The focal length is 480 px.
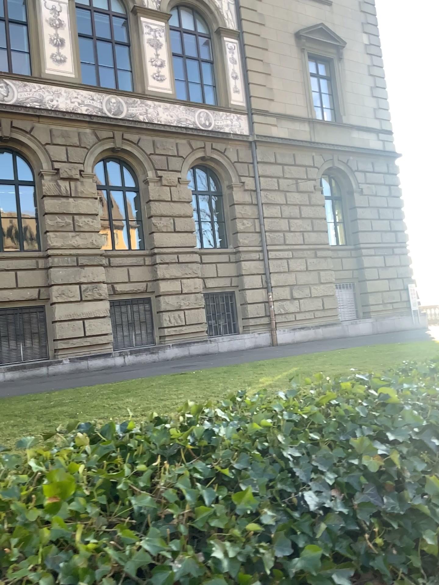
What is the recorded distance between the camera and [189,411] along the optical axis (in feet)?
5.11

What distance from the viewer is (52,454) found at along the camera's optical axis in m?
1.26

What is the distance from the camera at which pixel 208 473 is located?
1229 millimetres

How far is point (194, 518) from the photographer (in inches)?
42.7

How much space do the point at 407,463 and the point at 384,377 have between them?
26.7 inches

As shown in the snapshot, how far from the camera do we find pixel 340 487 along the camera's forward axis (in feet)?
4.04

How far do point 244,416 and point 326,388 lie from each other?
0.40 metres

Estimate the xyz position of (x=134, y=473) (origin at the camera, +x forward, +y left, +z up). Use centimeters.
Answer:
(124, 21, -48)

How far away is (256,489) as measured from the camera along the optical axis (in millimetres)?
1162

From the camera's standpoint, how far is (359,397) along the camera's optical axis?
166 centimetres

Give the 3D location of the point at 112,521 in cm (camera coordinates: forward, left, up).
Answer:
(106, 23, -52)

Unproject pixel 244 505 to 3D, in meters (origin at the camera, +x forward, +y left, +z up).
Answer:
(1.10, -0.06, -0.50)

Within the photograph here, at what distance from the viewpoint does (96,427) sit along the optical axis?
4.92 feet

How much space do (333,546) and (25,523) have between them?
0.67 meters

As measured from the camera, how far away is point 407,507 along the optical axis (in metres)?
1.21
